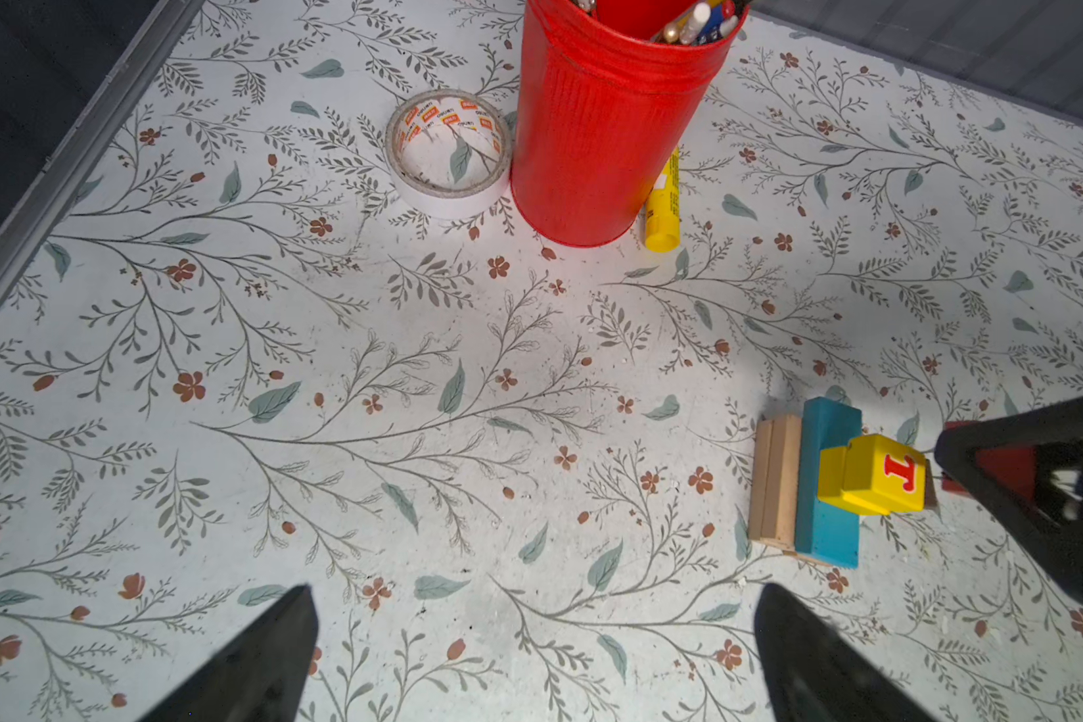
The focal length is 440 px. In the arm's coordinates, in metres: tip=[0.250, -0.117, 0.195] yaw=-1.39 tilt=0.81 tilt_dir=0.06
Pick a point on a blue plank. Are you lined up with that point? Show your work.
Blue plank: at (825, 540)
Spot straight below the gripper: (490, 558)
Offset right in the picture ≈ 0.188 m
Offset up in the picture ≈ 0.009 m
Picture right, in the arm's axes = (cos(yaw), sin(yaw)) = (cos(-1.39), sin(-1.39)) = (0.180, -0.984)
Picture up, in the arm's axes = (-sin(yaw), cos(yaw)) = (0.984, 0.180)
Move = offset right · picture right + offset up · picture up = 0.188 · (0.180, -0.984) + 0.009 · (0.984, 0.180) = (0.043, -0.183) m
Goal = tip + move = (0.250, -0.117) + (0.043, -0.183) = (0.293, -0.300) m
Distance to move = √(0.043² + (-0.183)²) = 0.188 m
Lined up (within 0.02 m)? 0.188 ≥ 0.02, so no
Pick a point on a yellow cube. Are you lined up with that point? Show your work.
Yellow cube: at (886, 468)
Spot straight below the gripper: (490, 558)
Offset right in the picture ≈ 0.198 m
Offset up in the picture ≈ 0.042 m
Picture right, in the arm's axes = (cos(yaw), sin(yaw)) = (cos(-1.39), sin(-1.39)) = (0.180, -0.984)
Picture up, in the arm's axes = (-sin(yaw), cos(yaw)) = (0.984, 0.180)
Move = offset right · picture right + offset up · picture up = 0.198 · (0.180, -0.984) + 0.042 · (0.984, 0.180) = (0.077, -0.187) m
Goal = tip + move = (0.250, -0.117) + (0.077, -0.187) = (0.327, -0.304) m
Distance to move = √(0.077² + (-0.187)²) = 0.202 m
Lined up (within 0.02 m)? 0.202 ≥ 0.02, so no
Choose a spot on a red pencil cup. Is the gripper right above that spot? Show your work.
Red pencil cup: at (610, 87)
Spot straight below the gripper: (490, 558)
Offset right in the picture ≈ 0.047 m
Offset up in the picture ≈ 0.205 m
Picture right, in the arm's axes = (cos(yaw), sin(yaw)) = (cos(-1.39), sin(-1.39)) = (0.180, -0.984)
Picture up, in the arm's axes = (-sin(yaw), cos(yaw)) = (0.984, 0.180)
Move = offset right · picture right + offset up · picture up = 0.047 · (0.180, -0.984) + 0.205 · (0.984, 0.180) = (0.210, -0.009) m
Goal = tip + move = (0.250, -0.117) + (0.210, -0.009) = (0.460, -0.126) m
Distance to move = √(0.210² + (-0.009)²) = 0.210 m
Lined up (within 0.02 m)? 0.210 ≥ 0.02, so no
